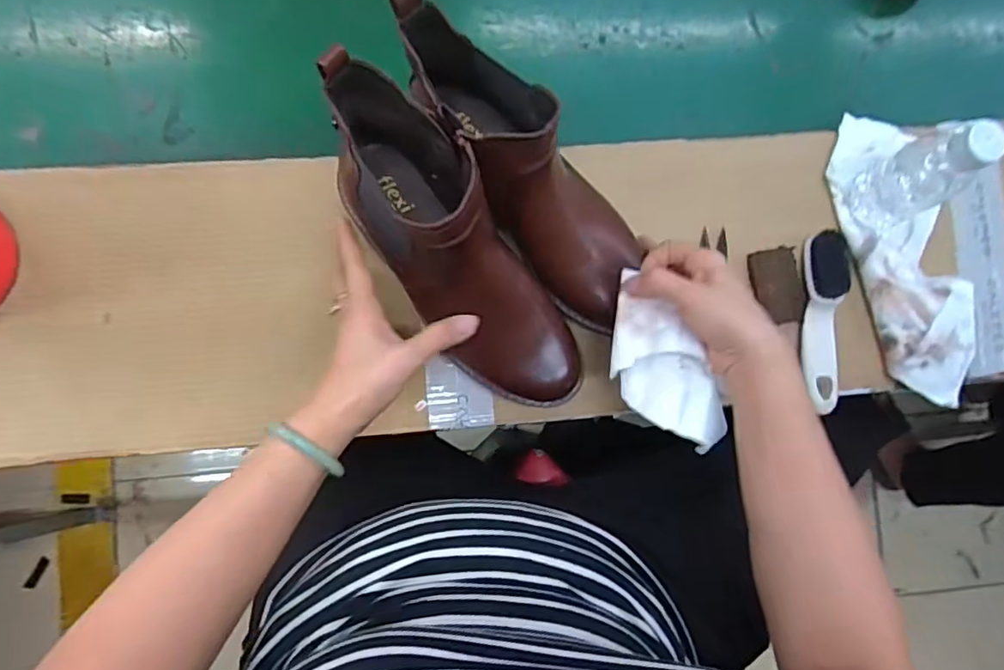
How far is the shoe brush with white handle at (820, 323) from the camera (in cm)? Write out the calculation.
Opposite edges: (829, 229), (823, 416)
Actual size ≈ 16.6 cm
Size in the image = √((829 − 823)² + (416 − 229)²) = 187 px
Focal length ≈ 600 px
Depth = focal length × actual size / size in the image = 600 × 16.6 / 187 = 53.3 cm
